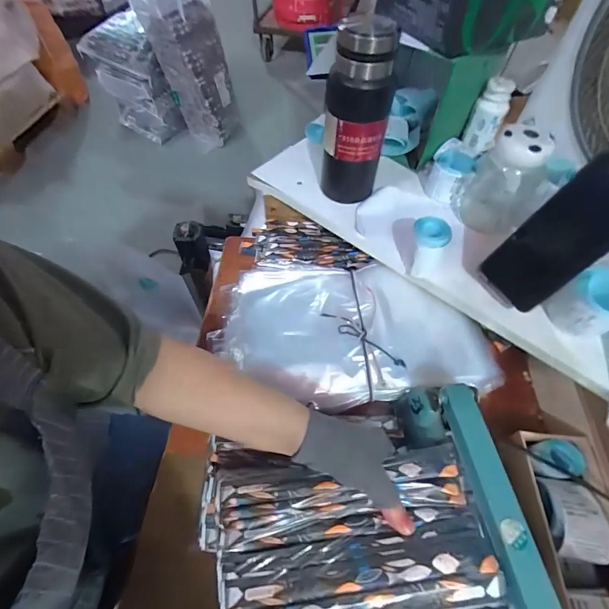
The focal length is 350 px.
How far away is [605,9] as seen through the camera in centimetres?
41.6

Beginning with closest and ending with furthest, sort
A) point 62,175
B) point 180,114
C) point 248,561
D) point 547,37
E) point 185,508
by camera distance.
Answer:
point 248,561
point 185,508
point 547,37
point 180,114
point 62,175

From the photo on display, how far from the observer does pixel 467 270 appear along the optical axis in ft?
1.528

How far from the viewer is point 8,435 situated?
21.7cm

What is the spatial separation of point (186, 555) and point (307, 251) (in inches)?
17.28

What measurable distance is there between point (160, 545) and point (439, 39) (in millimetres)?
709

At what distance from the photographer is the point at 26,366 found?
0.230 m

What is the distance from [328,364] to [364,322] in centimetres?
7.8

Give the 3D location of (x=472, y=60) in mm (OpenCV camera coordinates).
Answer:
(225, -326, 464)

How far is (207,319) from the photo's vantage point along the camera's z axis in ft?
1.853

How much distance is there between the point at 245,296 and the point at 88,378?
24.0cm

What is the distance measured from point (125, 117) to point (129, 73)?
0.220m

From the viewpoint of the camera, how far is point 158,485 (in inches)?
16.77

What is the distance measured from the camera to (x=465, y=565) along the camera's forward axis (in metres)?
0.292

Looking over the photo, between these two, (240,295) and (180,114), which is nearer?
(240,295)

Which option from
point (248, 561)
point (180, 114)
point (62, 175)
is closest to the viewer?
point (248, 561)

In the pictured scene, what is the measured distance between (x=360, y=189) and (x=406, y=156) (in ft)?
0.430

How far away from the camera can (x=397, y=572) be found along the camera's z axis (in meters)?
0.292

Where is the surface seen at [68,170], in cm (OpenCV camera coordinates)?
(-120.1, -67.9, 176.5)

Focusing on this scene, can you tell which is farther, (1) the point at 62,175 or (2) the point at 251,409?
(1) the point at 62,175

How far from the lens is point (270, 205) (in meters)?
0.579

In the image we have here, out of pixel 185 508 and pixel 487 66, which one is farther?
pixel 487 66

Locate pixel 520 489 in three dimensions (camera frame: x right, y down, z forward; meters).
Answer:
(0.232, 0.198, 0.372)
